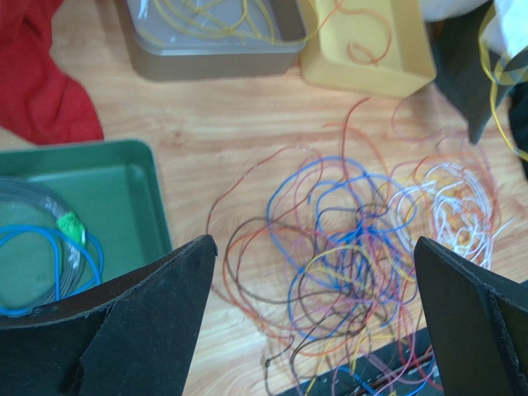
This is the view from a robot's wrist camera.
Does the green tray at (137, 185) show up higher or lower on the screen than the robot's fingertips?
higher
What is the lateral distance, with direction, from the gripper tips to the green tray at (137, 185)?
6.8 inches left
